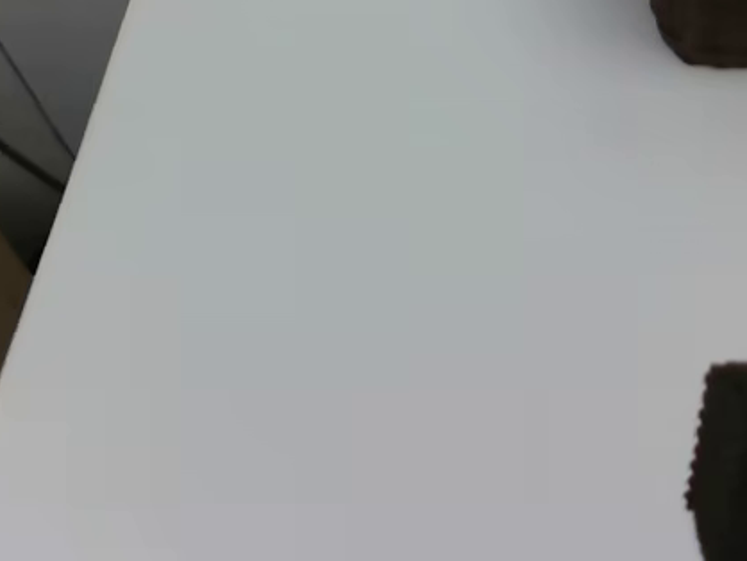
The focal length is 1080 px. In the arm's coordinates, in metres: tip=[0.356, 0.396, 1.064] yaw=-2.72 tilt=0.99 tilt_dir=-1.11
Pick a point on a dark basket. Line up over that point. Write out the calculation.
Dark basket: pixel (724, 34)
Where the gripper would land: below the picture
Error right in the picture ≈ 0.181 m
Error up in the picture ≈ 0.282 m
Picture right, in the arm's axes = (cos(yaw), sin(yaw)) = (cos(-2.72), sin(-2.72)) = (-0.912, -0.409)
Picture up, in the arm's axes = (-sin(yaw), cos(yaw)) = (0.409, -0.912)
Move = error right × picture right + error up × picture up = 0.181 × (-0.912, -0.409) + 0.282 × (0.409, -0.912) = (-0.050, -0.331) m
New position = tip + move = (0.356, 0.396) + (-0.050, -0.331) = (0.306, 0.065) m
Length of the move = √((-0.050)² + (-0.331)²) = 0.335 m
Lined up before the move (within 0.02 m)? 0.335 ≥ 0.02, so no
